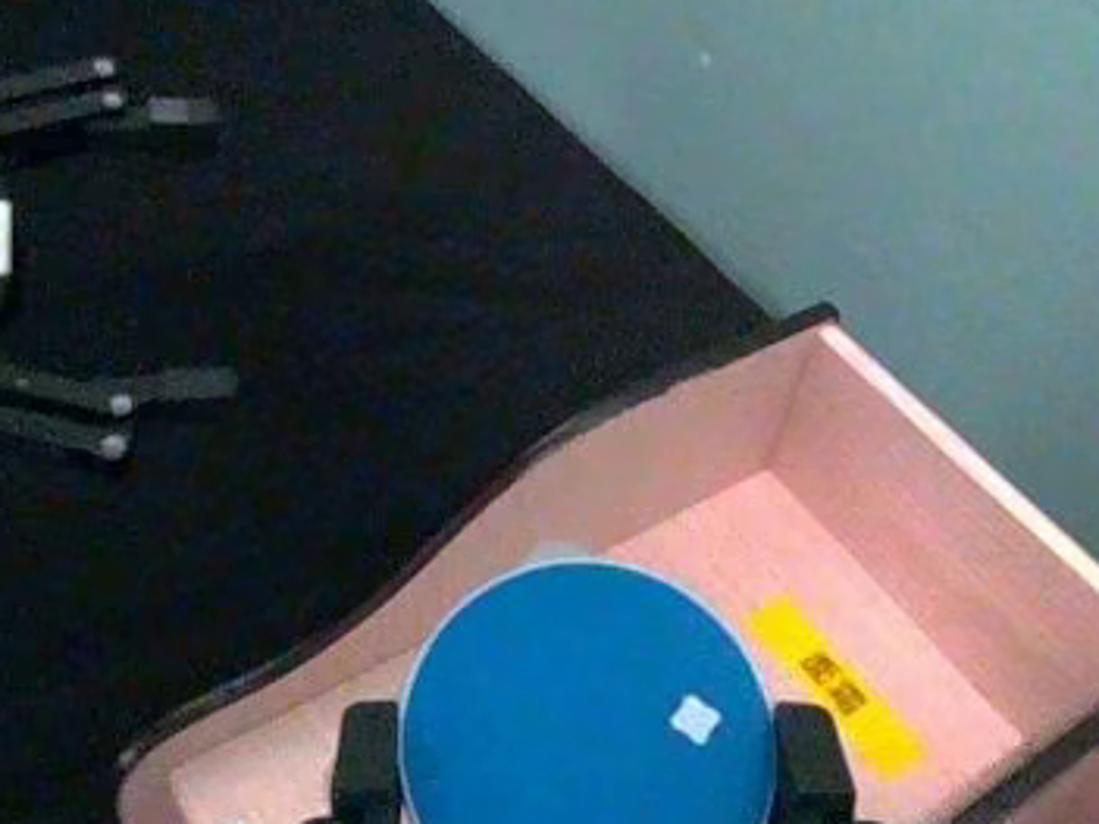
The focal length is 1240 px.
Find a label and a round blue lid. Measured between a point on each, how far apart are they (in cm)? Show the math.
Label: at (875, 731), depth ≈ 28.3 cm
Round blue lid: at (583, 719), depth ≈ 15.5 cm
Gap across the image ≈ 8.3 cm
Depth gap = 28.3 − 15.5 = 12.8 cm
Straight-line distance = √(gap across the image² + depth gap²) = √(8.3² + 12.8²) = 15.3 cm
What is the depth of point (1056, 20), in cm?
35.2
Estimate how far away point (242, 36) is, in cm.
61.0
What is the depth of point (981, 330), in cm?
41.9
